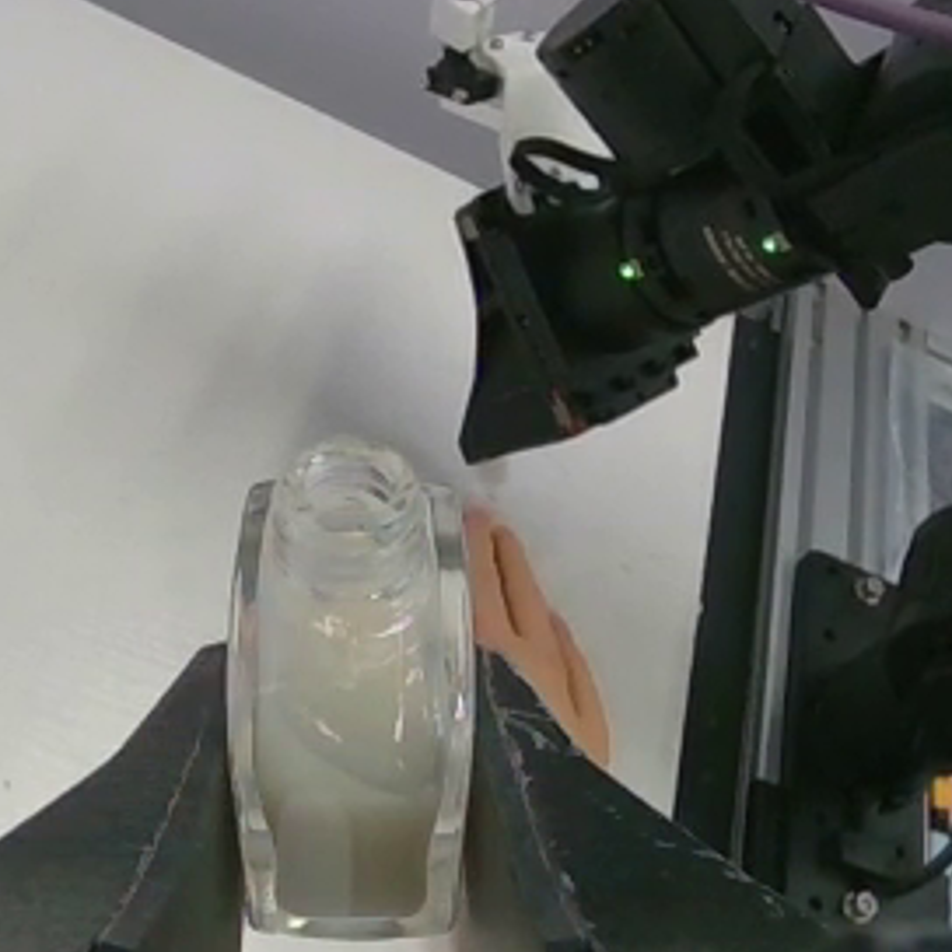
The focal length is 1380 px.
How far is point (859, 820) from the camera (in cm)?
59.4
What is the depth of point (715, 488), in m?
0.697
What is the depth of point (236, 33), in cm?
78.0
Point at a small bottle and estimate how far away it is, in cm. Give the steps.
Position in the image: (351, 603)
Edges: (350, 442), (350, 936)
Size in the image = 936 − 442 = 494 px
Physical size ≈ 4.5 cm
Distance from the camera = focal length × physical size ÷ size in the image = 1380 × 4.5 ÷ 494 = 12.6 cm
